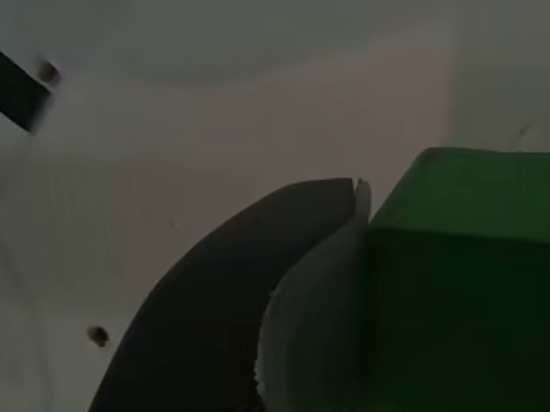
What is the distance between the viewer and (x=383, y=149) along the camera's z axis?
218mm

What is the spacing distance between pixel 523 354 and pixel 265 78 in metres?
0.14

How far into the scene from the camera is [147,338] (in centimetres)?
8.4

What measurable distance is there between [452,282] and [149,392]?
4.6cm

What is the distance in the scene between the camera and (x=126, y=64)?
0.786 ft

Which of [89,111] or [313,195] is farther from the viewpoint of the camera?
[89,111]

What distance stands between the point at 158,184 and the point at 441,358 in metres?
0.17

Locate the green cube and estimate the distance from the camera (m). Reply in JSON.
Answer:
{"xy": [492, 336], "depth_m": 0.099}

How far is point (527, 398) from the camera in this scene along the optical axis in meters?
0.10

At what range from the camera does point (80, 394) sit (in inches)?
12.17

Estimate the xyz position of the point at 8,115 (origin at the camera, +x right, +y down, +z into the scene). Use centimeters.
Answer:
(-9.2, -3.1, 26.5)

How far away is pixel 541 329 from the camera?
9.6cm

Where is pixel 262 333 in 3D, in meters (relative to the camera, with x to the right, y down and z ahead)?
(-0.001, 0.015, 0.081)

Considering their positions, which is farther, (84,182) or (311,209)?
(84,182)

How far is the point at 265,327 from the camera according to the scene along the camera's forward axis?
0.08 metres

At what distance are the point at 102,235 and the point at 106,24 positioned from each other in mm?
77

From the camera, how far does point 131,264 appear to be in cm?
27.1
